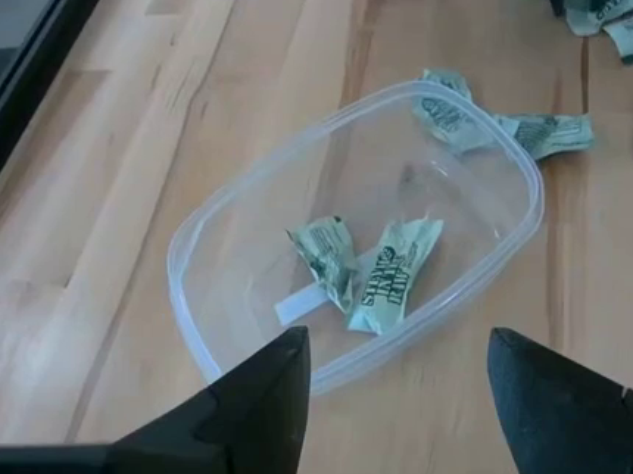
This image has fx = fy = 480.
Input: need to line the fingers up with the green-white packet at 407,243, which way, left or right?
Output: right
Input: How far must I translate sideways so my jaws align with the pale green packet at 457,130? (in inches)
Output: 1.5 right
Input: how much further does the gripper need to advance to be level with the green-white packet at 407,243
(in inches) Leave out the unit.
Output: 4.4
